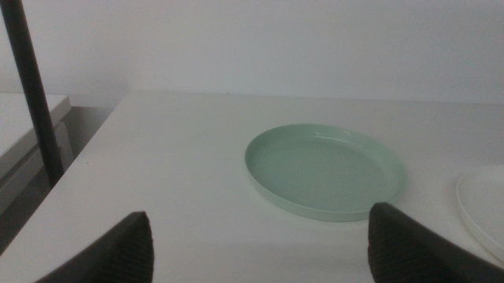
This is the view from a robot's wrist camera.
From the fingertips, the distance to the mint green bowl seen at 325,169 comes to 32.2 centimetres.
Counting only the direction the gripper points, the dark upright pole is ahead of the jaw tips by 26.5 centimetres.
To bring the tool in line with the white bowl seen at 484,208, nudge it right.
The left-right offset of the dark upright pole with respect to the end effector is 22.9 centimetres left.
